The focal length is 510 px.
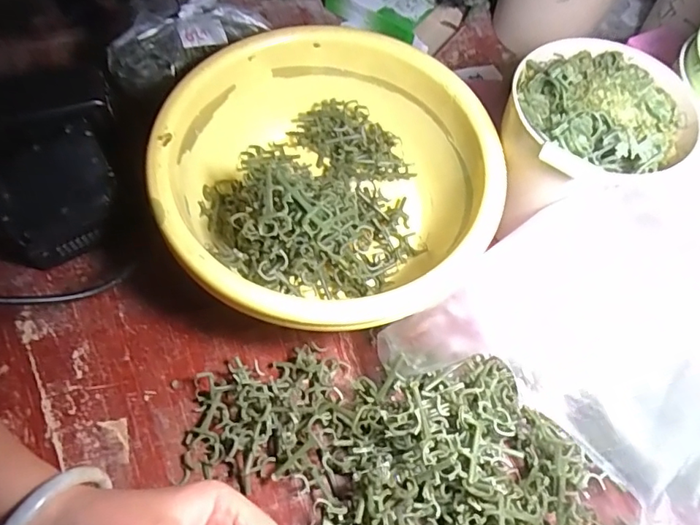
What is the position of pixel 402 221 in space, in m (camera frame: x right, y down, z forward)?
(0.040, -0.032, 0.396)

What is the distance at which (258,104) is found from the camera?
40.6 centimetres

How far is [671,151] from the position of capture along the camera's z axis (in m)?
0.332

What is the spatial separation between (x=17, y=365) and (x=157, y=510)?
0.583 feet

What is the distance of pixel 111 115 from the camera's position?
1.295ft

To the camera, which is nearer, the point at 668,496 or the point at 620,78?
the point at 668,496

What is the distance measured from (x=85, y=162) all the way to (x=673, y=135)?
0.401 metres

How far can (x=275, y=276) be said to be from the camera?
0.335 meters

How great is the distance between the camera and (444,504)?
0.969 ft

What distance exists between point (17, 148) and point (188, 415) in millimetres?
233

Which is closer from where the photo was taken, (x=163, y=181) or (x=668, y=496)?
(x=668, y=496)

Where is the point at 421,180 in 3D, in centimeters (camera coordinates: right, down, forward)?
(5.8, -6.6, 41.7)

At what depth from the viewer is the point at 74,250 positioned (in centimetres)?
37.3

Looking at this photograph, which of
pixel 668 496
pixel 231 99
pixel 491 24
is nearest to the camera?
pixel 668 496

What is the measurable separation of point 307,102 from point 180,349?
0.219m

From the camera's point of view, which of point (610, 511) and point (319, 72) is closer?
point (610, 511)

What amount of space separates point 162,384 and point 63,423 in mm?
65

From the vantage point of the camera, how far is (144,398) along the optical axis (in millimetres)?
343

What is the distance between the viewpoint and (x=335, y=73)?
0.410 m

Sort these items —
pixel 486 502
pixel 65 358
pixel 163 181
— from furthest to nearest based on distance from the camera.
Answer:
pixel 65 358 > pixel 163 181 > pixel 486 502

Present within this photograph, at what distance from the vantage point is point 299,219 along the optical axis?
12.68 inches

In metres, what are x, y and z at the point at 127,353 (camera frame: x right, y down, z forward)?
(-0.154, 0.063, 0.354)

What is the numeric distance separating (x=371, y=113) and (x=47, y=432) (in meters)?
0.329
